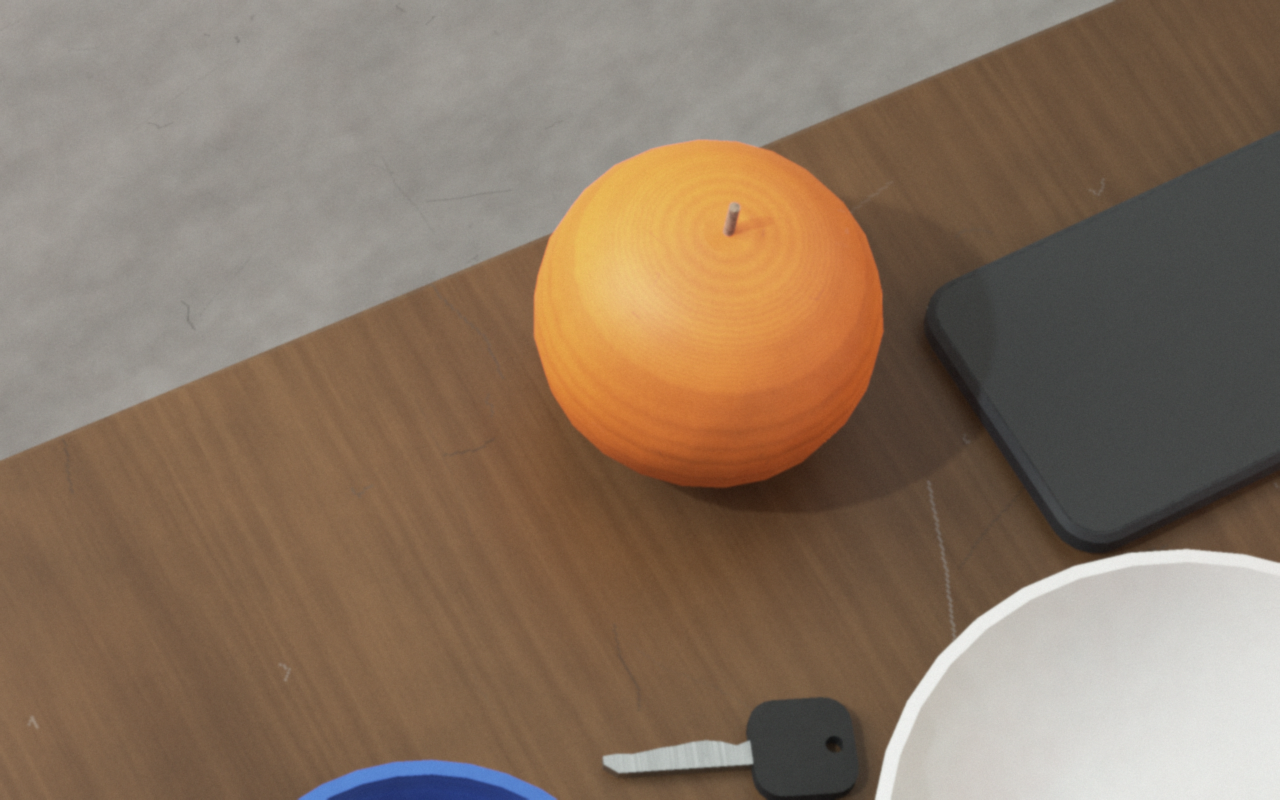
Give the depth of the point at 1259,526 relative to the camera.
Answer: 1060mm
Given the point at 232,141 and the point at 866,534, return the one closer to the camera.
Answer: the point at 866,534
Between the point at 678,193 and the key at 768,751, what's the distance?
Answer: 122mm
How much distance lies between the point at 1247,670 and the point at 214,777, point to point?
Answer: 226mm
